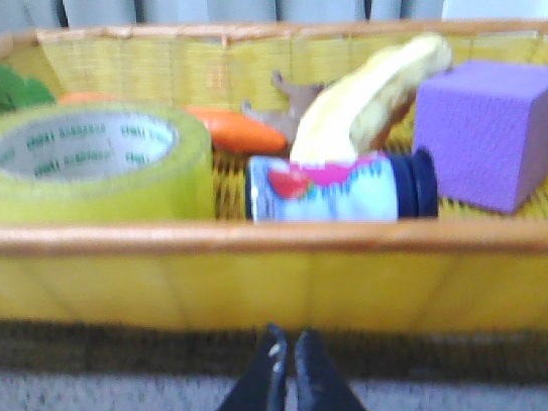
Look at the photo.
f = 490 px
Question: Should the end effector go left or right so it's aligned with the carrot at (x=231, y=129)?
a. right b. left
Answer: b

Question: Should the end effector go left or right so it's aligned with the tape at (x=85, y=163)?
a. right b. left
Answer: b

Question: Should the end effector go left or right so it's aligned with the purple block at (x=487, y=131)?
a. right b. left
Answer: a

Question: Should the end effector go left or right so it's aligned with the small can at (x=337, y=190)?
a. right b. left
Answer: a

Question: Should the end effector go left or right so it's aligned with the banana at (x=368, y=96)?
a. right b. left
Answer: a

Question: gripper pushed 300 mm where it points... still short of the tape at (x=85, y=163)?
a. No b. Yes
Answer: a

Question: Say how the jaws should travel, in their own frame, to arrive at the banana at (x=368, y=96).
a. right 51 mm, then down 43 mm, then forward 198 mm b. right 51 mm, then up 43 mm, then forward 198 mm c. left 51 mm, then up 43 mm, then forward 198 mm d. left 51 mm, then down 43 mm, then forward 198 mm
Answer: b

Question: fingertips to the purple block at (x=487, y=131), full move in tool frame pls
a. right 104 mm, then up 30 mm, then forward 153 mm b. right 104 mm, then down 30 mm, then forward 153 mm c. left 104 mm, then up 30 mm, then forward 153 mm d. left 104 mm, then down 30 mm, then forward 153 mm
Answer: a

